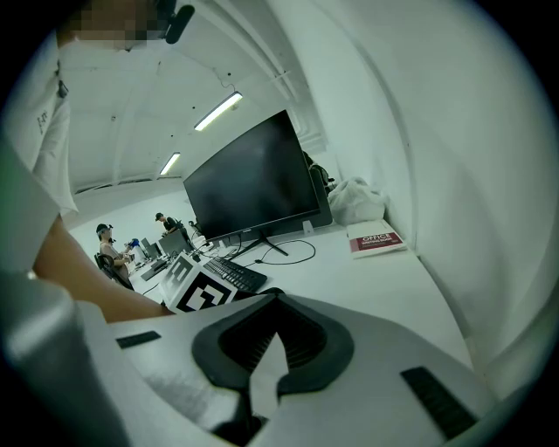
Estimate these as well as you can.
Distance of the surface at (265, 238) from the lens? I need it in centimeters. 62.5 cm.
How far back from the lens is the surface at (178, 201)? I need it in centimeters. 396.1 cm.
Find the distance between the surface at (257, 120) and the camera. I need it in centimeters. 257.6 cm.
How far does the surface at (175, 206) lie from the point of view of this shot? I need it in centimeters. 384.8 cm.
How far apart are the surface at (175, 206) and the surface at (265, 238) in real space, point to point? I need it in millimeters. 4872 mm.
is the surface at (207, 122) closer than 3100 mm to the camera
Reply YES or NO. YES.
